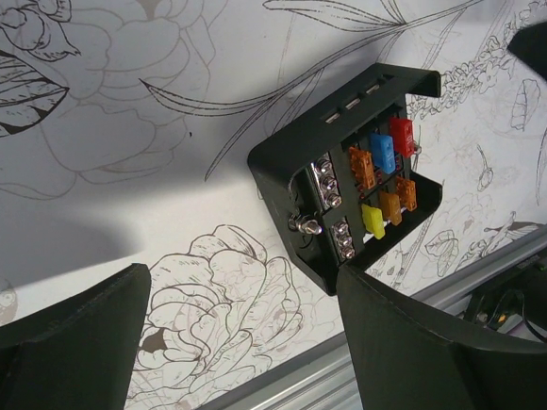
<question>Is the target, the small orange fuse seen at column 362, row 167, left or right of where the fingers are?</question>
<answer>Looks like right.</answer>
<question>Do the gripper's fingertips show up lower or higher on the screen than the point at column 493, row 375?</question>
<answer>In the photo, the gripper's fingertips appear higher than the point at column 493, row 375.</answer>
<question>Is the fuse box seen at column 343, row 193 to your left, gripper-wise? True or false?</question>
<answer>false</answer>
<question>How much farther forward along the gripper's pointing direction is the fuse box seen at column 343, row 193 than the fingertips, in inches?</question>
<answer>Around 1.6 in forward.</answer>
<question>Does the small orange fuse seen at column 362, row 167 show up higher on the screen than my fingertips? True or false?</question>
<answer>True.</answer>
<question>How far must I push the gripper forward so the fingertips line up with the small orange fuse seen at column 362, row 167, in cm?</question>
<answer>4.3 cm.</answer>
